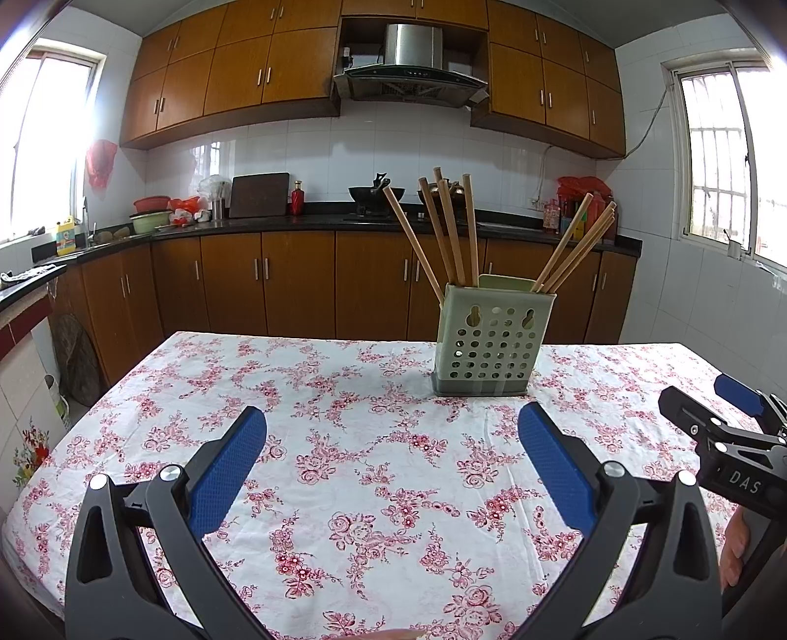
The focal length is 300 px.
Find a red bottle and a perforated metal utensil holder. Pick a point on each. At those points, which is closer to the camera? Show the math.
Red bottle: at (296, 208), depth ≈ 176.4 cm
Perforated metal utensil holder: at (493, 325), depth ≈ 32.8 cm
Compare the depths: 32.8 < 176.4
Closer to the camera: perforated metal utensil holder
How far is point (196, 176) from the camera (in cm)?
168.6
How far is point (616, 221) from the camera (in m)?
1.643
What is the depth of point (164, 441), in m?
0.228
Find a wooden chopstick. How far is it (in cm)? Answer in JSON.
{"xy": [419, 249], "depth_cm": 30.0}
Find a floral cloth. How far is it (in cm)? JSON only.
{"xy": [386, 505], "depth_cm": 21.2}
